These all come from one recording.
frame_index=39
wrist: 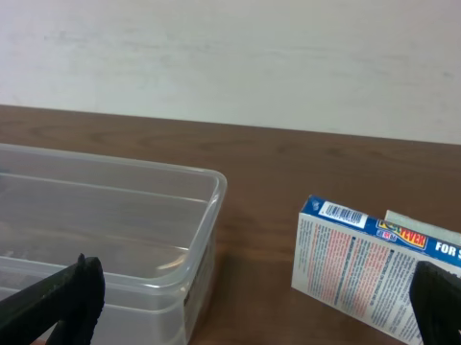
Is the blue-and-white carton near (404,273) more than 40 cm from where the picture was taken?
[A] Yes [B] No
[B]
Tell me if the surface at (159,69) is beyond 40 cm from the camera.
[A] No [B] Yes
[B]
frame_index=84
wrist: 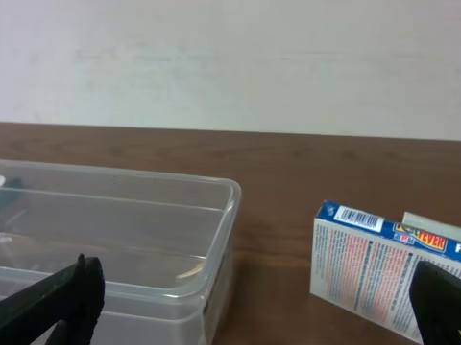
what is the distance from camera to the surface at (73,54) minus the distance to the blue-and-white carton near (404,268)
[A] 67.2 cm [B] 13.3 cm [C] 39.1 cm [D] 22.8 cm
[C]
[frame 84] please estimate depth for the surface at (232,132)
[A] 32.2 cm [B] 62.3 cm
[B]
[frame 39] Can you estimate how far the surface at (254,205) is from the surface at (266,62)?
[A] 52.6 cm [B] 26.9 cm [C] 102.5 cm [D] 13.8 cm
[B]
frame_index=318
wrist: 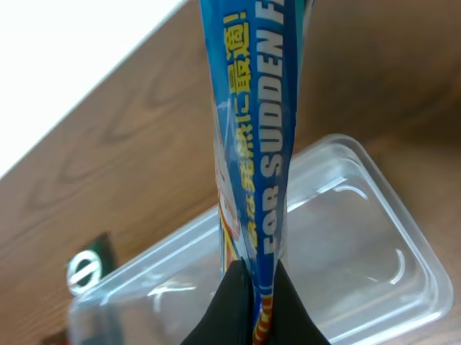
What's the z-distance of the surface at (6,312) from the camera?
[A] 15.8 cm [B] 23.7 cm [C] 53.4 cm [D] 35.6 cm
[C]
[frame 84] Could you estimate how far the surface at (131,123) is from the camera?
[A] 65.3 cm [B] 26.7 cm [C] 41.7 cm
[A]
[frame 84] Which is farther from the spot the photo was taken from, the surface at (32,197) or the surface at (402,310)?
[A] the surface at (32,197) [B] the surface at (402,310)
[A]
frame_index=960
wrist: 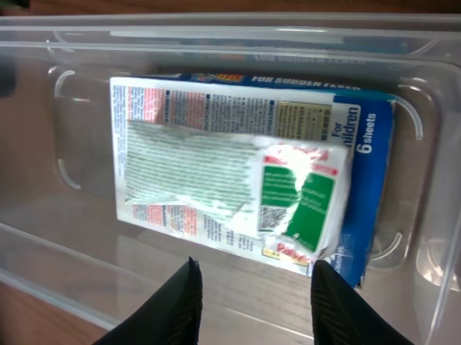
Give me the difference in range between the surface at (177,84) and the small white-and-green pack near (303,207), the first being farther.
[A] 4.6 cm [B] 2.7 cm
[A]
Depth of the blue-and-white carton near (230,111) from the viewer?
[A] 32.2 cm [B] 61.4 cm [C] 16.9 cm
[C]
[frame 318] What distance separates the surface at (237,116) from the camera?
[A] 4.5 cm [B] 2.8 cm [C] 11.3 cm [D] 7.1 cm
[D]
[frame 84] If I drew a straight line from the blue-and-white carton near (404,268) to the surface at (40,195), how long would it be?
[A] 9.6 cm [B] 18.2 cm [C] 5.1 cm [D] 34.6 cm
[D]
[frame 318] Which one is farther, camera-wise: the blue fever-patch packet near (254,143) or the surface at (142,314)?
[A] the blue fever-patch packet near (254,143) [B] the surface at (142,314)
[B]
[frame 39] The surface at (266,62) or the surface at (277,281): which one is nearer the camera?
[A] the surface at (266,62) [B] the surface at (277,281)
[B]
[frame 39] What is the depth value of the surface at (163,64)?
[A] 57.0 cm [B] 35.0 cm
[A]
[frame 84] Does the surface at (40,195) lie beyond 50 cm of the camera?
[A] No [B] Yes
[A]
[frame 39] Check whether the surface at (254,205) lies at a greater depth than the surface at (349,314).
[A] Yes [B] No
[A]
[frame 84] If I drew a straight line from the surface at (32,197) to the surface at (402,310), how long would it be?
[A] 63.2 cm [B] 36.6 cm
[B]
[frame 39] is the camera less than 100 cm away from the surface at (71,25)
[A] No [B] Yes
[B]
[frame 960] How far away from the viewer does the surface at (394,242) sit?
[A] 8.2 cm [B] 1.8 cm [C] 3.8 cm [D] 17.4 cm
[D]
